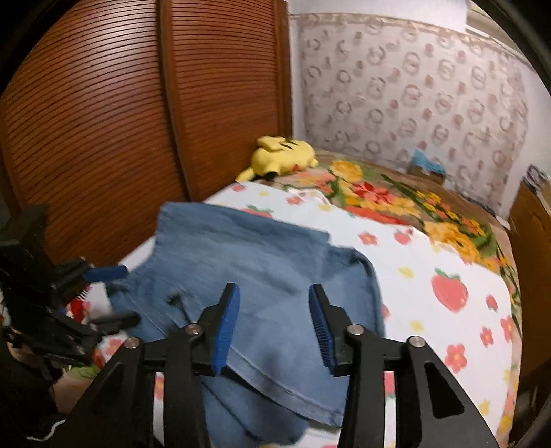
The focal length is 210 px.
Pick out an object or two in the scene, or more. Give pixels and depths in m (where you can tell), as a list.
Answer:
- wooden slatted wardrobe [103, 114]: 0.396 m
- pants [262, 262]
- flowered blanket [413, 200]: 0.914 m

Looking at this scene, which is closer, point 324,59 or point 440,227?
point 440,227

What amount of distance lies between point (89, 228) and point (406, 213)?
1201mm

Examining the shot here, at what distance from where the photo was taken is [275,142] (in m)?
0.97

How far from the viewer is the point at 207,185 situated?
2.843 ft

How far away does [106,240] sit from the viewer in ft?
1.80

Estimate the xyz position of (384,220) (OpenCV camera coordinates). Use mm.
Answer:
(455, -71, 792)

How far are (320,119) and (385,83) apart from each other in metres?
0.72

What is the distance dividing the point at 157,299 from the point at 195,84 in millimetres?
764

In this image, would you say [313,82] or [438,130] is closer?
[438,130]

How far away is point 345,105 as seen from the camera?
5.203 ft

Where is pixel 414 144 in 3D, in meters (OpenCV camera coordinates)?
(1.229, -0.803, 1.443)

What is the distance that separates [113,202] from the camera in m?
0.54

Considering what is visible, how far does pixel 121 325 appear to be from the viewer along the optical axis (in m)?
0.14

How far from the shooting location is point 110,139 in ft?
1.48

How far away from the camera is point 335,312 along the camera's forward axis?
0.09 m

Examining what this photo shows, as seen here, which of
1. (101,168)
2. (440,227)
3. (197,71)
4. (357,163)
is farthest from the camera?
(357,163)

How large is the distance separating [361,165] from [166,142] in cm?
105.6
